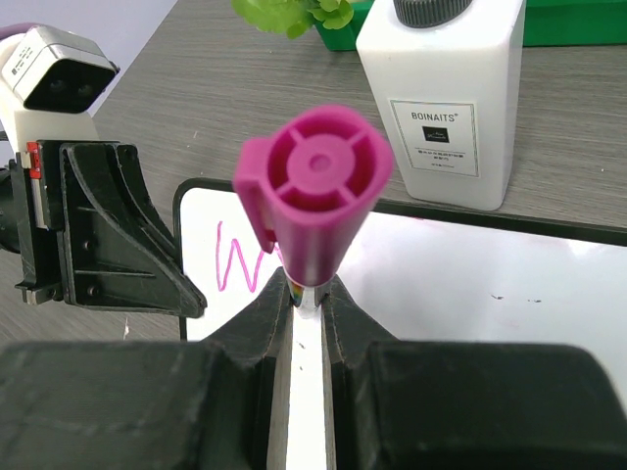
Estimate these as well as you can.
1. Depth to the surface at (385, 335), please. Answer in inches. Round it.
3 in
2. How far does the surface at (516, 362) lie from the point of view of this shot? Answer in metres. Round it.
0.03 m
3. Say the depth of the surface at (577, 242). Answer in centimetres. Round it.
13 cm
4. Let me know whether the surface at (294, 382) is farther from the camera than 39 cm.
no
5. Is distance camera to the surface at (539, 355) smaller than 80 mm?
yes
